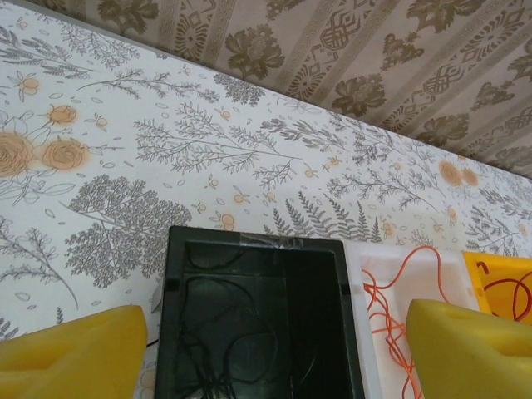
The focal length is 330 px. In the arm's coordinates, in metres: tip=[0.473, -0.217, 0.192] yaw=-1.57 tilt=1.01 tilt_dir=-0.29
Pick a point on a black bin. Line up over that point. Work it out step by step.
Black bin: pixel (258, 326)
Spot straight below the gripper: (178, 352)
Gap right in the image ≈ 0.060 m
Gap up in the image ≈ 0.020 m
Image right, in the arm's axes = (cos(yaw), sin(yaw)) = (cos(-1.57), sin(-1.57)) = (0.001, -1.000)
Image up, in the arm's axes = (-sin(yaw), cos(yaw)) = (1.000, 0.001)
Move = gap right · image right + gap up · image up = 0.060 · (0.001, -1.000) + 0.020 · (1.000, 0.001) = (0.020, -0.060) m
Goal = tip + move = (0.473, -0.217) + (0.020, -0.060) = (0.493, -0.277) m
Length of the move = √(0.020² + (-0.060)²) = 0.063 m
Lined up before the move (within 0.02 m)? 0.063 ≥ 0.02, so no
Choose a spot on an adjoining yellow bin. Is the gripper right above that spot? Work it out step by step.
Adjoining yellow bin: pixel (501, 278)
Spot straight below the gripper: (178, 352)
Gap right in the image ≈ 0.283 m
Gap up in the image ≈ 0.063 m
Image right, in the arm's axes = (cos(yaw), sin(yaw)) = (cos(-1.57), sin(-1.57)) = (0.001, -1.000)
Image up, in the arm's axes = (-sin(yaw), cos(yaw)) = (1.000, 0.001)
Move = gap right · image right + gap up · image up = 0.283 · (0.001, -1.000) + 0.063 · (1.000, 0.001) = (0.063, -0.283) m
Goal = tip + move = (0.473, -0.217) + (0.063, -0.283) = (0.536, -0.500) m
Length of the move = √(0.063² + (-0.283)²) = 0.290 m
Lined up (within 0.02 m)? 0.290 ≥ 0.02, so no
